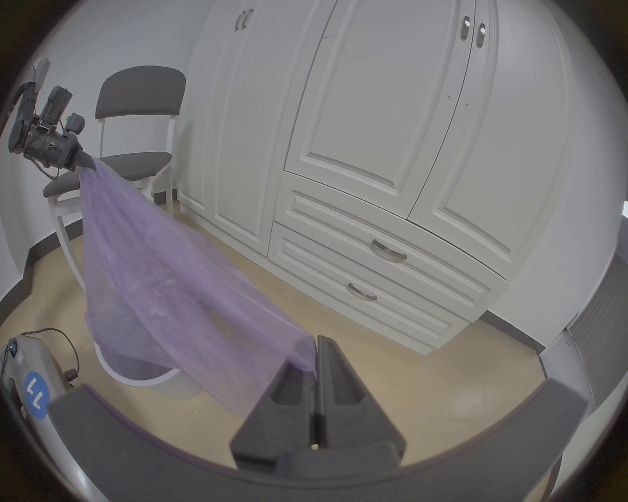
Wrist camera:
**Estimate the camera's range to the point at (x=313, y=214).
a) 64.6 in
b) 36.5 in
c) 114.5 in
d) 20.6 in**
d) 20.6 in

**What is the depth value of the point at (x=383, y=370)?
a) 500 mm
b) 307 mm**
a) 500 mm

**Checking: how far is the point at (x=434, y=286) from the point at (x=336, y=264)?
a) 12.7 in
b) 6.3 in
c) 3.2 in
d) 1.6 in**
a) 12.7 in

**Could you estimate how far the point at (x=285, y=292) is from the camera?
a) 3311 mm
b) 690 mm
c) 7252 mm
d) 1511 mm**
b) 690 mm

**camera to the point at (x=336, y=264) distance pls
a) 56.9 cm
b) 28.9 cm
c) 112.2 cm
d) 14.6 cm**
a) 56.9 cm

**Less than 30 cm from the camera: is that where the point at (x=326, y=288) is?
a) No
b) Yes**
a) No

